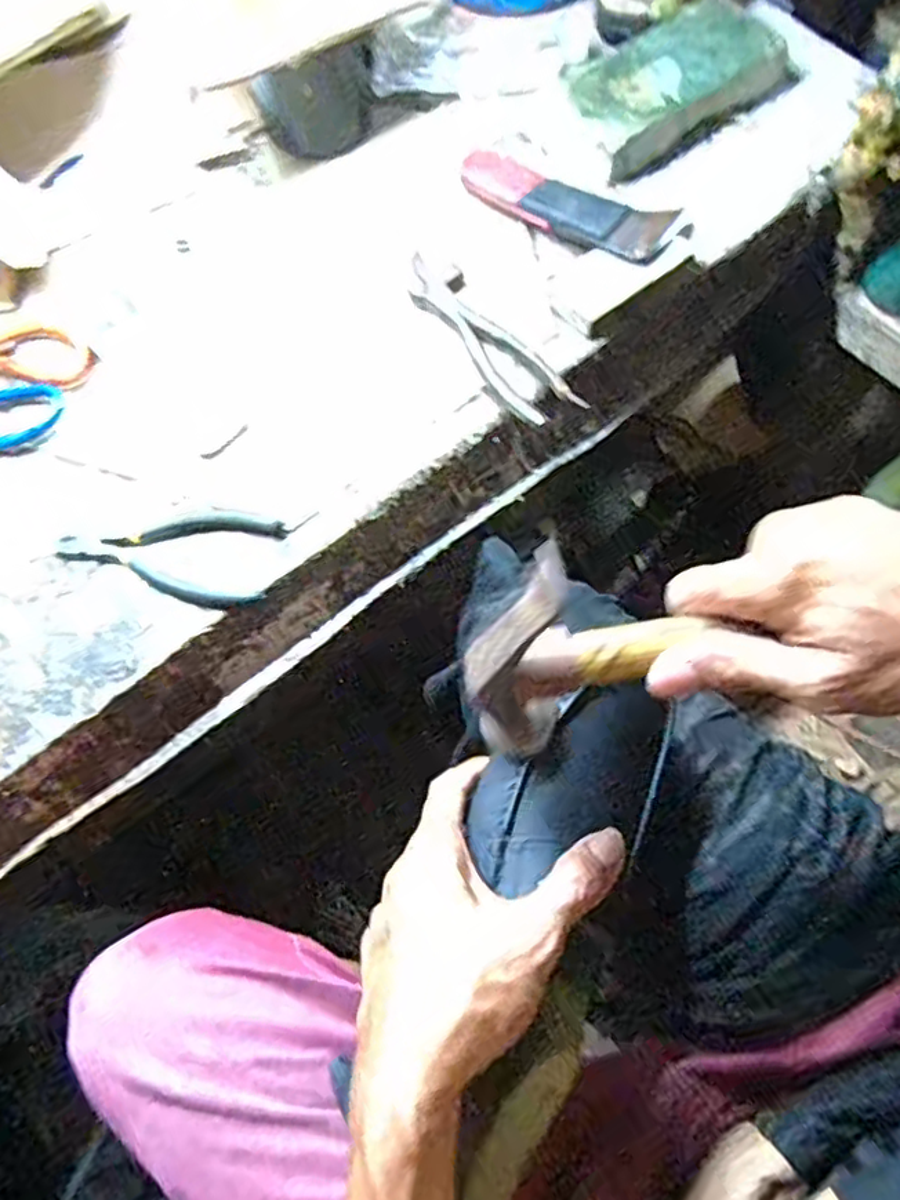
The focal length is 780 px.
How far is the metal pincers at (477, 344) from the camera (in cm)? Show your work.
Edge pixels: (417, 252), (560, 399)
Actual size ≈ 14.8 cm
Size in pixels = √((560 − 417)² + (399 − 252)²) = 205 px
Distance from the camera = focal length × actual size / size in pixels = 780 × 14.8 / 205 = 56.3 cm
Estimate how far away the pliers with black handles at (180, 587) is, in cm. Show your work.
Edge pixels: (56, 550), (264, 593)
Actual size ≈ 14.0 cm
Size in pixels = √((264 − 56)² + (593 − 550)²) = 212 px
Distance from the camera = focal length × actual size / size in pixels = 780 × 14.0 / 212 = 51.5 cm
